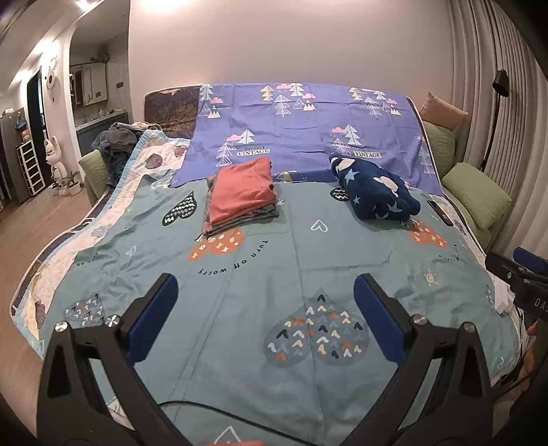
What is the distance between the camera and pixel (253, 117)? Around 116.1 centimetres.
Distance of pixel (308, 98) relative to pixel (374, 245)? Around 106.3 centimetres.
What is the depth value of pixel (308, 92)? Around 115.9 centimetres.
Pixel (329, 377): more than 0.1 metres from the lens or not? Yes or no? Yes.
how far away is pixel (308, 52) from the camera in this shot Around 107.8 centimetres.
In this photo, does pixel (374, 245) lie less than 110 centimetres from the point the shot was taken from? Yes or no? Yes.
